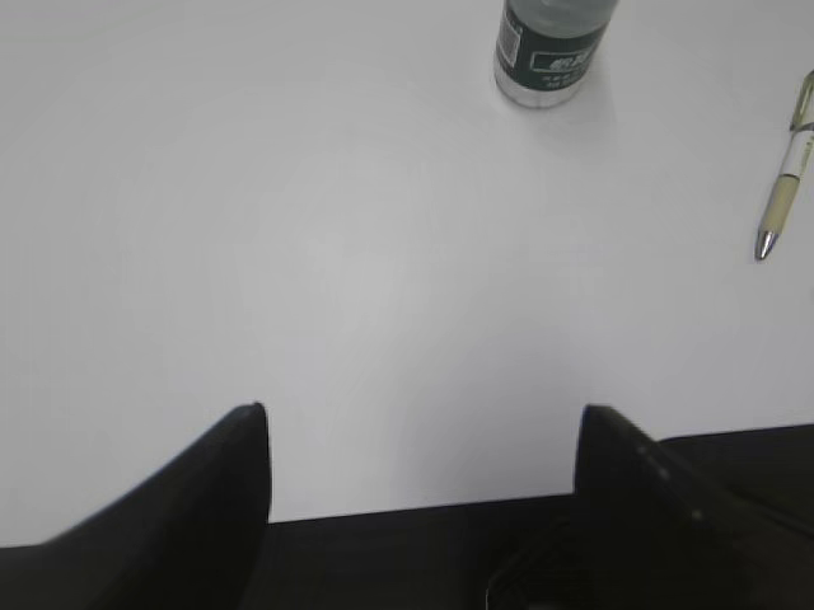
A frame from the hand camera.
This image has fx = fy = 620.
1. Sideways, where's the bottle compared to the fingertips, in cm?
right by 7.0
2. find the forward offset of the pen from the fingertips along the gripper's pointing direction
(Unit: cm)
27.7
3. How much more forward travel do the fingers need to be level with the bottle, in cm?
25.3
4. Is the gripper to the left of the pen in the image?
yes
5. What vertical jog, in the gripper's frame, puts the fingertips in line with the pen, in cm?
up by 1.8
